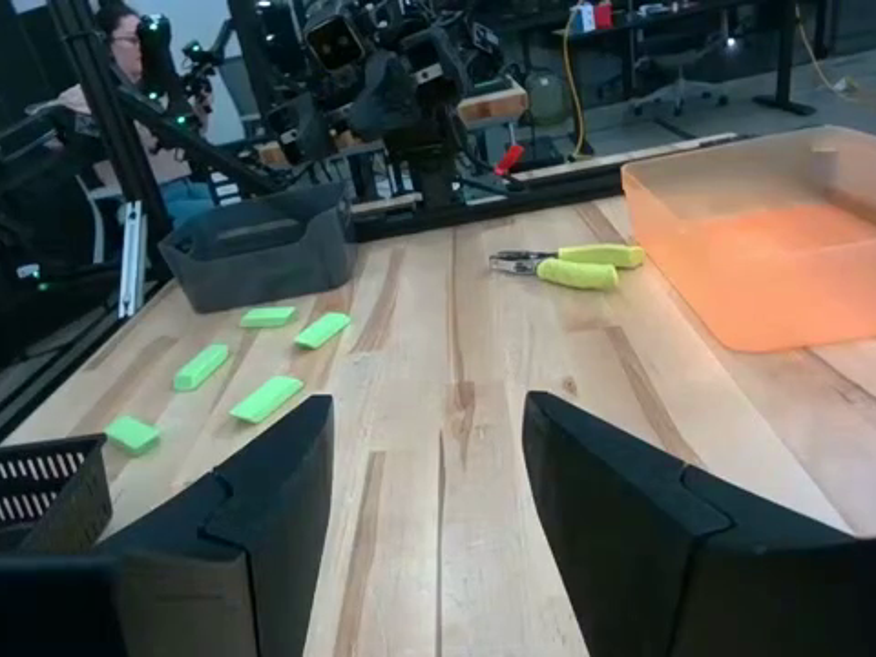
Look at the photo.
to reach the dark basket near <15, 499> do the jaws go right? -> no
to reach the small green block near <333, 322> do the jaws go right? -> no
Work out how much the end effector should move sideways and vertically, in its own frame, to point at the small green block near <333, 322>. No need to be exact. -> 6 centimetres to the left; 13 centimetres down
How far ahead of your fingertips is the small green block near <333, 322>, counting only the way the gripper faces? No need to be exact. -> roughly 42 centimetres
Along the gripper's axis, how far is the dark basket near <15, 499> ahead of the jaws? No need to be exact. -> roughly 21 centimetres
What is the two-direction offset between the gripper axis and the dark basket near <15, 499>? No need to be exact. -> 24 centimetres to the left; 17 centimetres down
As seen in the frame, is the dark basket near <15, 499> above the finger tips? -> no
